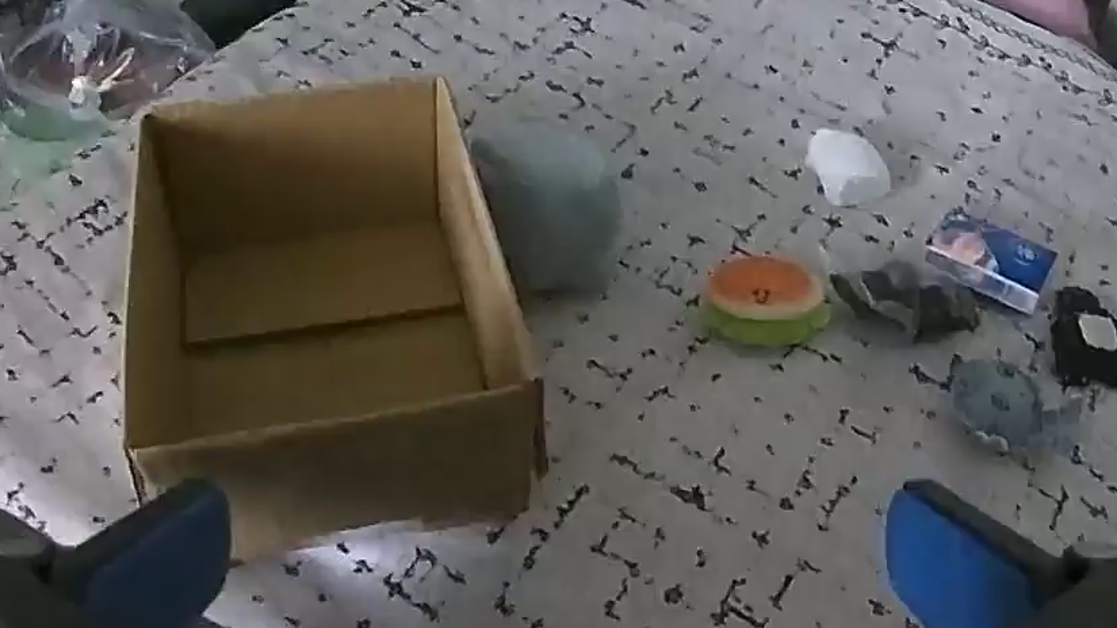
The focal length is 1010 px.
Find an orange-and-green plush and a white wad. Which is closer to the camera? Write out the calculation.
Orange-and-green plush: at (762, 299), depth ≈ 47.7 cm
White wad: at (848, 168), depth ≈ 56.6 cm
Comparison: 47.7 < 56.6
Closer: orange-and-green plush
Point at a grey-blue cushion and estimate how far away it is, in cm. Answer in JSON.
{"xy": [554, 211], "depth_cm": 47.5}
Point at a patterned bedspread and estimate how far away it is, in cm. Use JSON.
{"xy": [708, 563], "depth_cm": 41.2}
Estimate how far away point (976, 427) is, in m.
0.442
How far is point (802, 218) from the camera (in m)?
0.569
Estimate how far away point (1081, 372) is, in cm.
48.3
